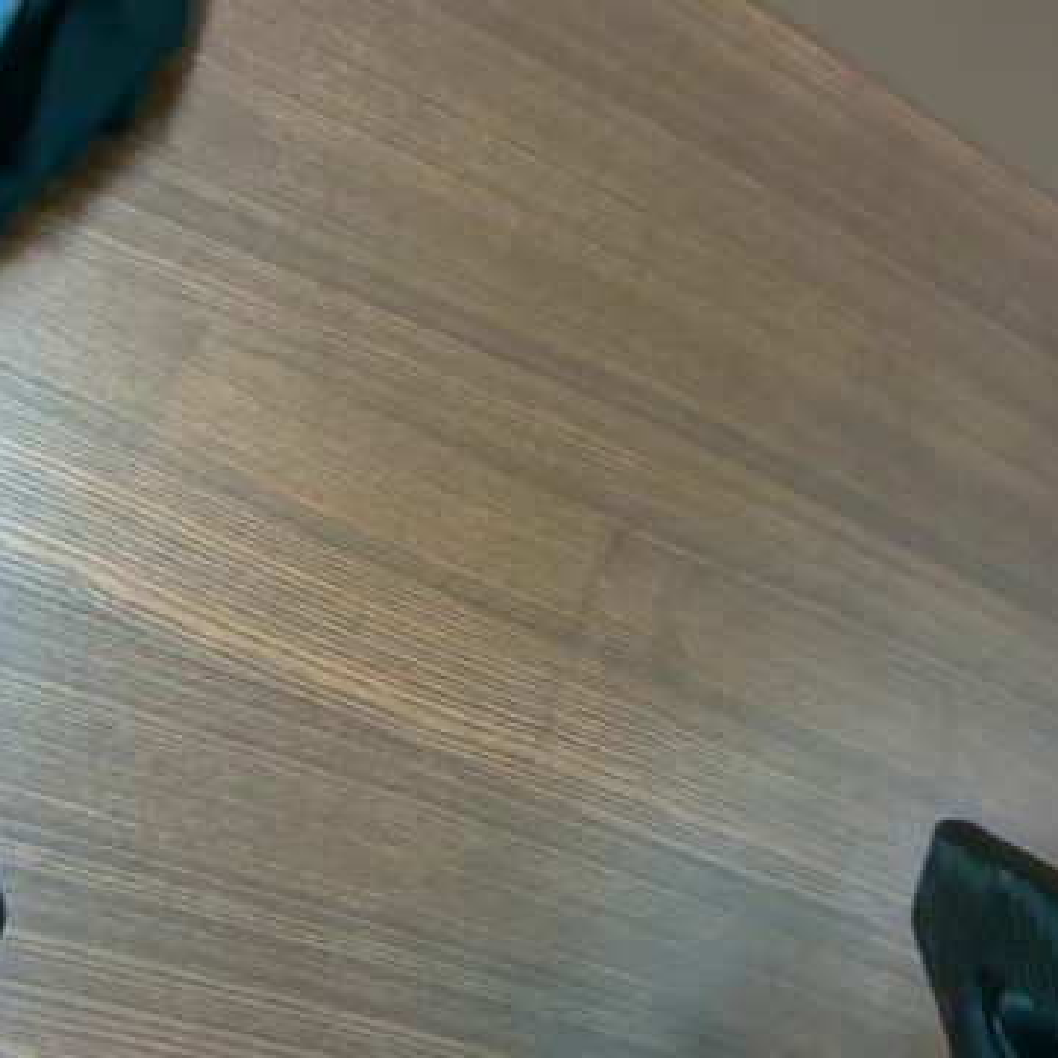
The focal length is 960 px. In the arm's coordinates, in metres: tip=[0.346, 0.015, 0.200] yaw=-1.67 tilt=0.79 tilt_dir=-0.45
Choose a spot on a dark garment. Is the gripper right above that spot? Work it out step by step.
Dark garment: at (83, 54)
Going straight down, the gripper lands at: (229, 816)
Gap right in the picture ≈ -0.068 m
Gap up in the picture ≈ 0.235 m
Picture right, in the arm's axes = (cos(yaw), sin(yaw)) = (cos(-1.67), sin(-1.67)) = (-0.099, -0.995)
Picture up, in the arm's axes = (-sin(yaw), cos(yaw)) = (0.995, -0.099)
Move = gap right * picture right + gap up * picture up = -0.068 * (-0.099, -0.995) + 0.235 * (0.995, -0.099) = (0.241, 0.044) m
Target = tip + move = (0.346, 0.015) + (0.241, 0.044) = (0.587, 0.059) m
Distance to move = sqrt(0.241^2 + 0.044^2) = 0.245 m
Lined up (within 0.02 m)? 0.245 >= 0.02, so no
